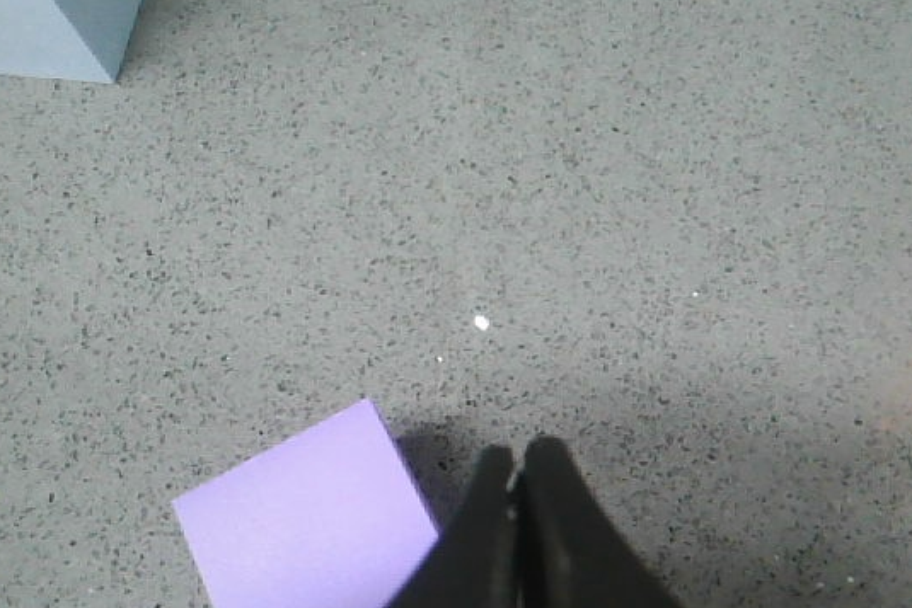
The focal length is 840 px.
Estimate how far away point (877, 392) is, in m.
0.312
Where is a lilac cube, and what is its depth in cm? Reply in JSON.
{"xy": [305, 537], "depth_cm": 23.2}
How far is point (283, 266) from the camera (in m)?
0.328
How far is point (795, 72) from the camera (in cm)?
36.5
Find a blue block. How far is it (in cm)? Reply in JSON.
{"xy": [58, 21], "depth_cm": 32.3}
